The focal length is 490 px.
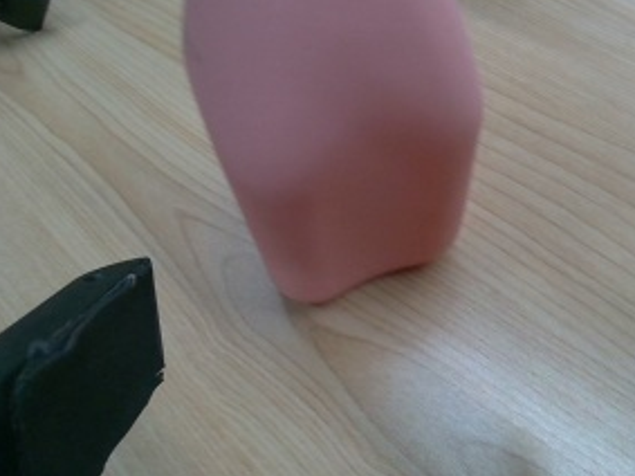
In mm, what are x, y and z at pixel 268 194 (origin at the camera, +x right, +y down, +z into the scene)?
(-11, -10, 114)

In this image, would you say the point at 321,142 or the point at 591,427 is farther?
the point at 591,427

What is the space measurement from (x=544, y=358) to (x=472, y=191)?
2.62 inches

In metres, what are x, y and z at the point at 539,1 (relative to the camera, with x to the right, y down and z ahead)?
(0.113, -0.120, 0.240)

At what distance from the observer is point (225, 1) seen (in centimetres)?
9.7

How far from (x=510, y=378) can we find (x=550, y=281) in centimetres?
3.7

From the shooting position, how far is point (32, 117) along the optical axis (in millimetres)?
240

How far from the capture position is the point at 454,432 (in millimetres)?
136

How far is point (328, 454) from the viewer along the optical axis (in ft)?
0.452

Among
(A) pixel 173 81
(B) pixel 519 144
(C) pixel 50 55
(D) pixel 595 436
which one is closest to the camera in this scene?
(D) pixel 595 436

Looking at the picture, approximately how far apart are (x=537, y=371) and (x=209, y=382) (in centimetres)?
10.1

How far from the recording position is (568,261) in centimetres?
15.9

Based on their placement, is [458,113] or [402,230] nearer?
[458,113]

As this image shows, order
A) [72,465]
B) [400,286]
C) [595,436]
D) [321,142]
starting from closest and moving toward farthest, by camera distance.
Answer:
1. [72,465]
2. [321,142]
3. [595,436]
4. [400,286]

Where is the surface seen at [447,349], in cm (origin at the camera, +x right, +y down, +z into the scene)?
(4.1, 3.5, 14.9)

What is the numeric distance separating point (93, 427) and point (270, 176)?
2.42 inches

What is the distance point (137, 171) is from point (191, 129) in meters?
0.030

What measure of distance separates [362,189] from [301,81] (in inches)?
1.25

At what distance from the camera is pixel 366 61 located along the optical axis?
10.0 centimetres

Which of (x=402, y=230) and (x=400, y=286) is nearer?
(x=402, y=230)

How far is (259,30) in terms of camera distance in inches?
3.83

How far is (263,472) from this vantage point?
5.42 inches

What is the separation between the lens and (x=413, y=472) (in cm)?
13.2
